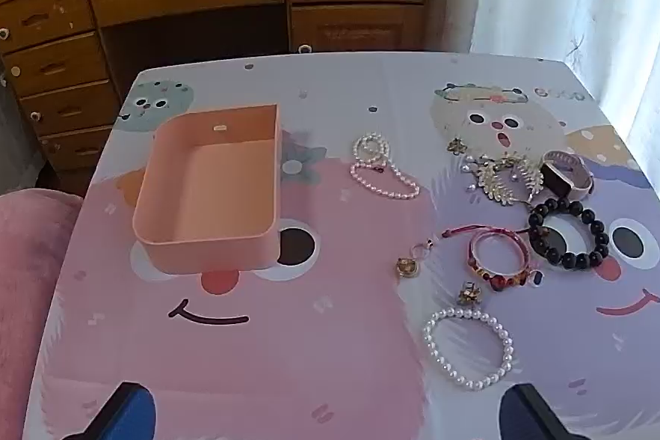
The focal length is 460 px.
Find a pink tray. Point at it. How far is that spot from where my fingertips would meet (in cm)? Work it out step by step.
Where the fingertips would meet: at (327, 371), depth ≈ 13.1 cm
Pink tray: at (209, 188), depth ≈ 46.5 cm
Forward = object depth − fingertip depth = 46.5 − 13.1 = 33.4 cm
Right of the fingertips ≈ -12.4 cm
Down from the fingertips ≈ -10.1 cm
Distance = √(forward² + right² + down²) = √(33.4² + (-12.4)² + (-10.1)²) = 37.0 cm
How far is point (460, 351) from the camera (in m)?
0.35
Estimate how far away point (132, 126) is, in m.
0.54
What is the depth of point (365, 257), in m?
0.41
